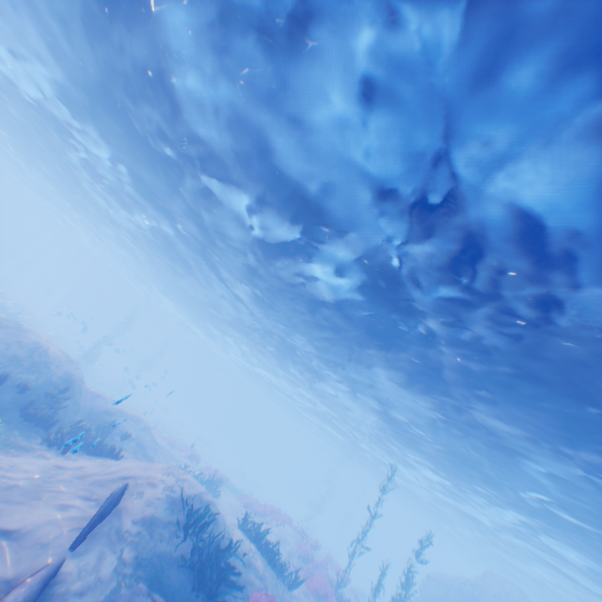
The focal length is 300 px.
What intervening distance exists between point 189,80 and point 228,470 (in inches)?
1795

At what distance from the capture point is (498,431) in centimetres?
1422

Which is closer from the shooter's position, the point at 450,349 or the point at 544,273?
the point at 544,273

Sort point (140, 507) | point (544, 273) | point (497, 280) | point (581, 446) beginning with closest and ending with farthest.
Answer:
point (544, 273) < point (497, 280) < point (140, 507) < point (581, 446)

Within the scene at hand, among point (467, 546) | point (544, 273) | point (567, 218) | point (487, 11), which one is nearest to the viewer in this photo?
point (487, 11)

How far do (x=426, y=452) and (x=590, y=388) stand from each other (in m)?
17.3

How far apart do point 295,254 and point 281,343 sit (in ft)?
44.8

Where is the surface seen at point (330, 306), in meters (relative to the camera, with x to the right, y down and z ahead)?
(1.50, 0.26, 15.28)

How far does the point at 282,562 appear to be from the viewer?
12.4 m

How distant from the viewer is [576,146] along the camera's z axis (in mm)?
5246

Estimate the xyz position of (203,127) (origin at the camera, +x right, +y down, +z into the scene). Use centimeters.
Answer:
(-357, -637, 1105)

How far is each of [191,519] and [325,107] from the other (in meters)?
12.5

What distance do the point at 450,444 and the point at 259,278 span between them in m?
16.0

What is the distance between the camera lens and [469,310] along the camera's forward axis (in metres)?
9.65

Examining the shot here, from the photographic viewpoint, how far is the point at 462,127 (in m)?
6.08

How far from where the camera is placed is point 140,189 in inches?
769

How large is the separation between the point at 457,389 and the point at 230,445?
78.6 m

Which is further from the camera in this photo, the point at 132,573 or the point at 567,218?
the point at 132,573

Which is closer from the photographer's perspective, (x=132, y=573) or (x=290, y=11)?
(x=290, y=11)

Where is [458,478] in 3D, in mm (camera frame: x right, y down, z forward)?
(12203, 13733, 23312)

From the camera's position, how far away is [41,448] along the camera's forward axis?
10578 mm

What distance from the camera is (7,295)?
37.2 m

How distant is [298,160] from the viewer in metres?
9.40
